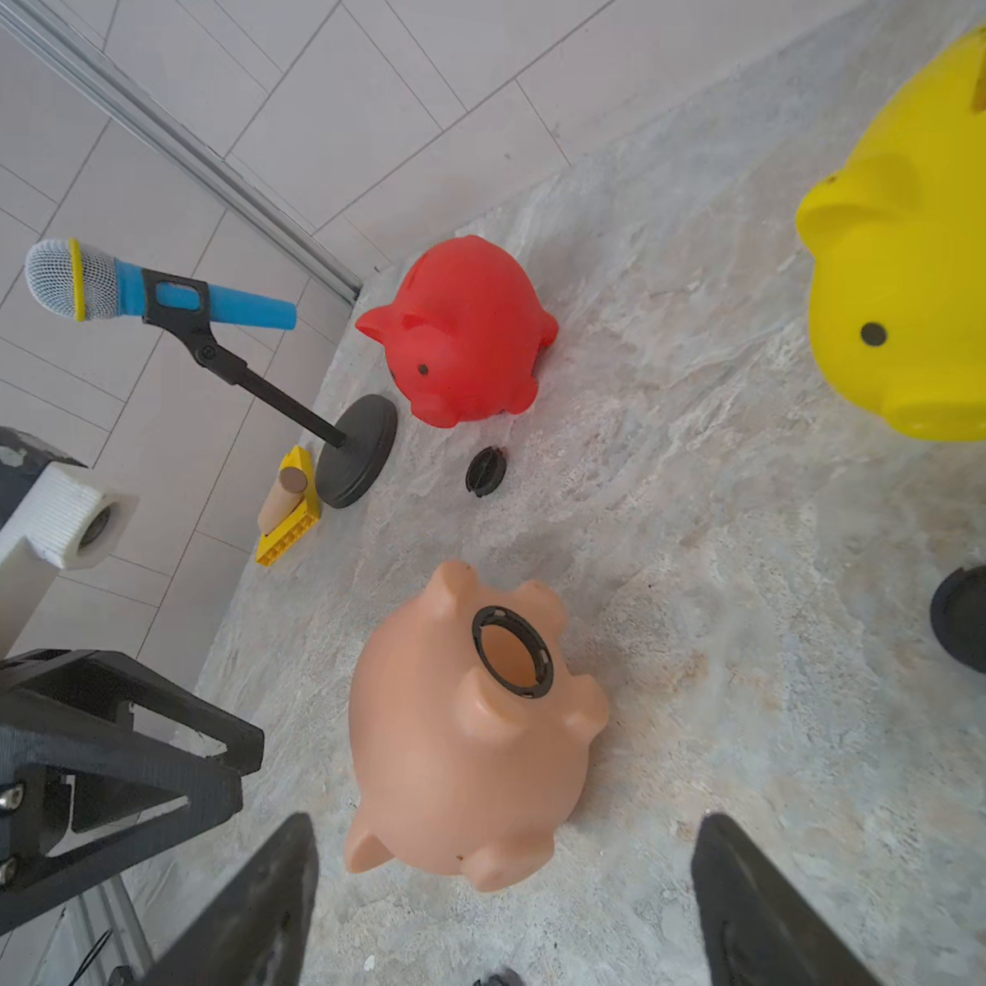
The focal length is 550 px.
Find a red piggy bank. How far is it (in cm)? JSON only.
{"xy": [466, 326], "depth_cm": 35.3}
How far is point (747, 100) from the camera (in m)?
0.37
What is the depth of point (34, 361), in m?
0.61
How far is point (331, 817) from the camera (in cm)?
37.8
